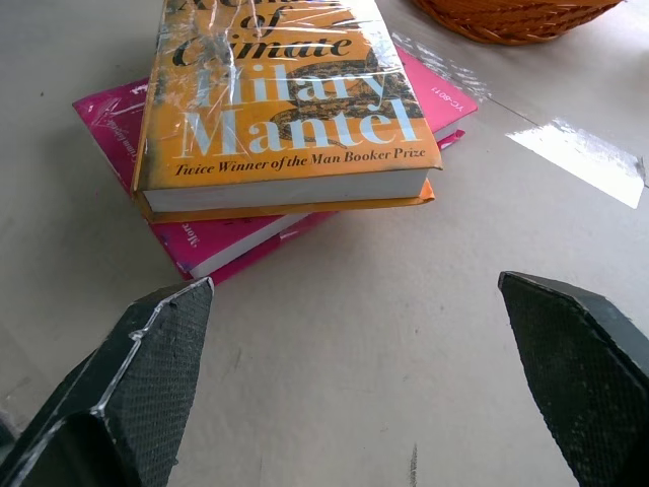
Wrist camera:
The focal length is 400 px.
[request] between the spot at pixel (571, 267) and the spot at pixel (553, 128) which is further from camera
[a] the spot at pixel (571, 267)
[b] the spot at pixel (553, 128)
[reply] [b]
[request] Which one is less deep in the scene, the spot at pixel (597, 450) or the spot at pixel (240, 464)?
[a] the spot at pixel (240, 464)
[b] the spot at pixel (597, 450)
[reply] [b]
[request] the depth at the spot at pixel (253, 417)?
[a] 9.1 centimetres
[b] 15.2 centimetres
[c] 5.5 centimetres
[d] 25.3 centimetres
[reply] [b]
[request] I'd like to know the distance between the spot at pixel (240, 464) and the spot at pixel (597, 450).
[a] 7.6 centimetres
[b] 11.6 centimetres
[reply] [b]
